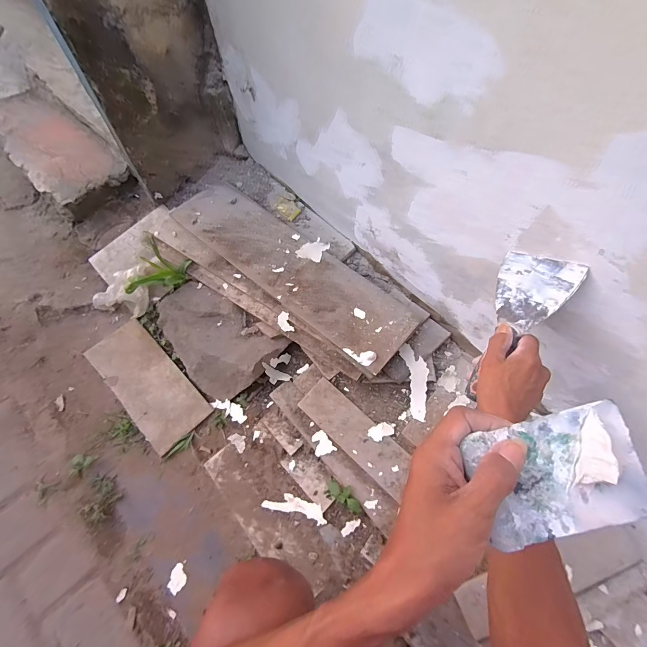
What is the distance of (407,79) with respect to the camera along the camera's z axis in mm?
423

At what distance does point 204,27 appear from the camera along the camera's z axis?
0.67m

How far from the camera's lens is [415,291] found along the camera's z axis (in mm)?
700

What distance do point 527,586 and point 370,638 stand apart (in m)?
0.18

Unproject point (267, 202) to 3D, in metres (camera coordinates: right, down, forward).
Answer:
(-0.138, -0.297, 0.827)

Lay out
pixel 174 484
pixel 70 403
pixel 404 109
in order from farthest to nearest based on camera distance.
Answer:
1. pixel 70 403
2. pixel 174 484
3. pixel 404 109

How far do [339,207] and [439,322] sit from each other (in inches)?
12.63

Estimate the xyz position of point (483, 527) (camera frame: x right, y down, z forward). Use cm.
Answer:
(9.6, 12.3, 20.3)

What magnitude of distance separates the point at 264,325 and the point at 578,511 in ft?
1.89

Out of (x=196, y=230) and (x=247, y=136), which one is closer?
(x=196, y=230)

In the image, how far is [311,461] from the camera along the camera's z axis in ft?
2.09

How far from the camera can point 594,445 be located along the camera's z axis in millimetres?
220

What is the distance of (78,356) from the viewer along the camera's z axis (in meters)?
0.78

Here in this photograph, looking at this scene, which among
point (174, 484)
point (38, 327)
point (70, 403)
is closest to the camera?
point (174, 484)

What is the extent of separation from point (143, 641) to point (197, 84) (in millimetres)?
1060

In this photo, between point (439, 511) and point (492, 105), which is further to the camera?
point (492, 105)

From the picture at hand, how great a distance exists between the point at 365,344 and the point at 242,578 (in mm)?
395

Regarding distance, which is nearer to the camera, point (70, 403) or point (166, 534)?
point (166, 534)

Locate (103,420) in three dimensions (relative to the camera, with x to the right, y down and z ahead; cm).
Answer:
(-46.1, 20.3, 70.4)

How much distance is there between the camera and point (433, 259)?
59.5 centimetres

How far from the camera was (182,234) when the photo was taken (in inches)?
30.60

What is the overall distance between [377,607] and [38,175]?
3.875ft

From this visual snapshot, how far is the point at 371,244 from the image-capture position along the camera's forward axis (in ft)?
2.33
